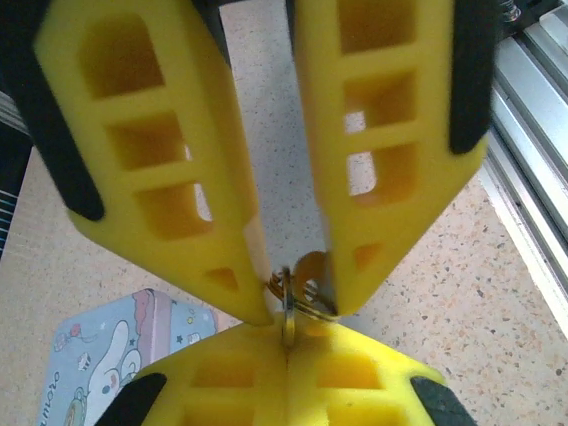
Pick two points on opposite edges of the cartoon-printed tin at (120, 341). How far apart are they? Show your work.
Physical size ~ 14.0 cm
Edges: (39, 405), (174, 300)
Size in the image = sqrt((174 - 39)**2 + (405 - 300)**2) = 171 px
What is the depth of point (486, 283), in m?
0.241
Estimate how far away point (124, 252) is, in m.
0.062
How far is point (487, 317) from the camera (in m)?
0.233
